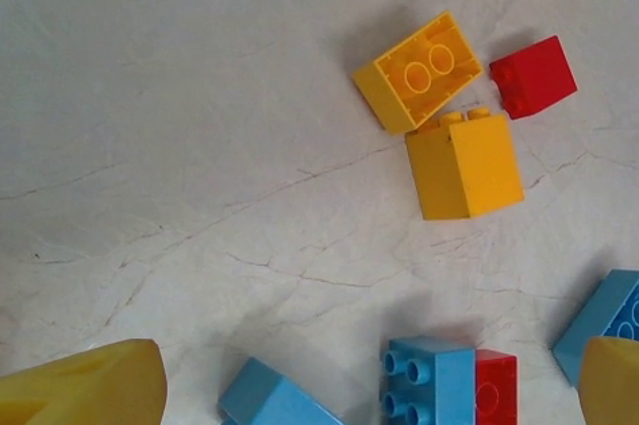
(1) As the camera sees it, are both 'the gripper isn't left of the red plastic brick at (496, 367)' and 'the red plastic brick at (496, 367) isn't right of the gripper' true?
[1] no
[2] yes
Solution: [1]
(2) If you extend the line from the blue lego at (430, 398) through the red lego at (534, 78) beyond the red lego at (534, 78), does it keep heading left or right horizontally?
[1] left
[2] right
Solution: [2]
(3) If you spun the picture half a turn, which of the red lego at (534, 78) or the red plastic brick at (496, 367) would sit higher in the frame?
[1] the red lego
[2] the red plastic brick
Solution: [2]
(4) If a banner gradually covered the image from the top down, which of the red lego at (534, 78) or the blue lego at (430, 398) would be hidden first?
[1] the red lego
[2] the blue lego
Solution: [1]
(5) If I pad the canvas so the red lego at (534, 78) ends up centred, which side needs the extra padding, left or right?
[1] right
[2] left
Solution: [1]
